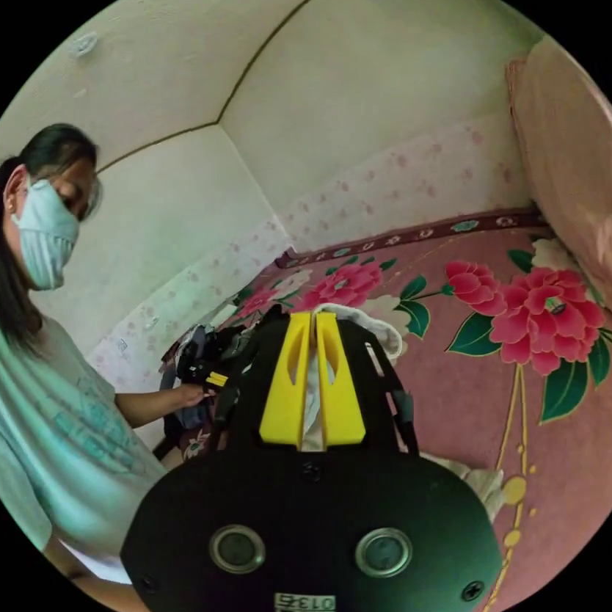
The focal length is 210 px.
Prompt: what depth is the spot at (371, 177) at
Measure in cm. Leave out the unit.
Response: 136.7

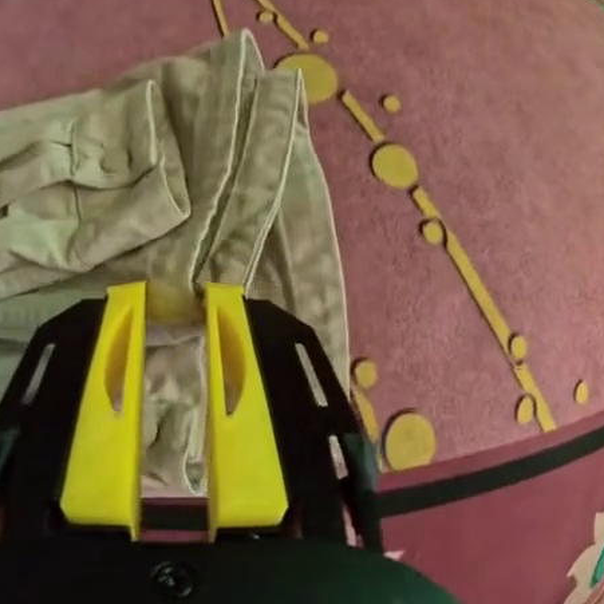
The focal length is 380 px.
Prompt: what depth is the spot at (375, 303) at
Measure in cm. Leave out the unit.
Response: 24.0

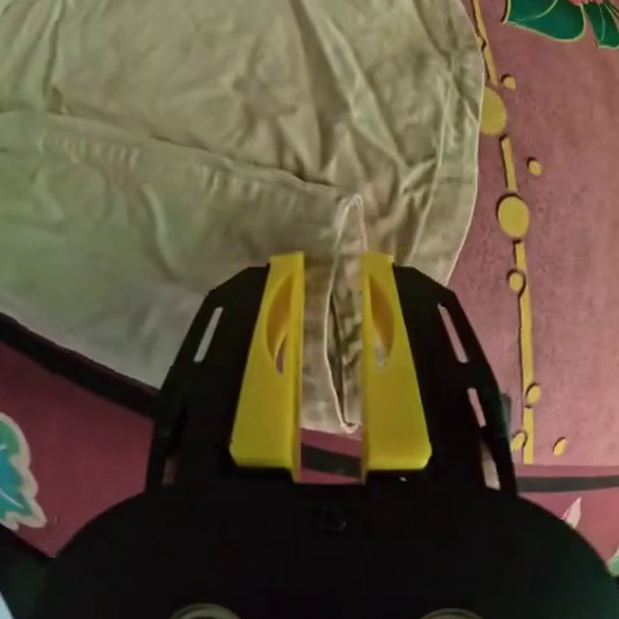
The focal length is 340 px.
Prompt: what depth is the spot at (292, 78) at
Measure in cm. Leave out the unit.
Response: 19.9

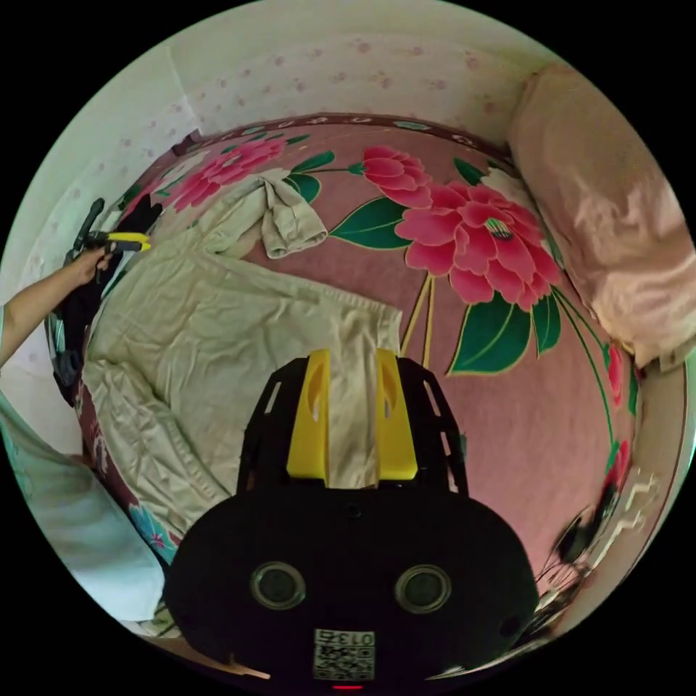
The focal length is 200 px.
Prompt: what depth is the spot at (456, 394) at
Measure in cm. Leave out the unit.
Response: 25.7

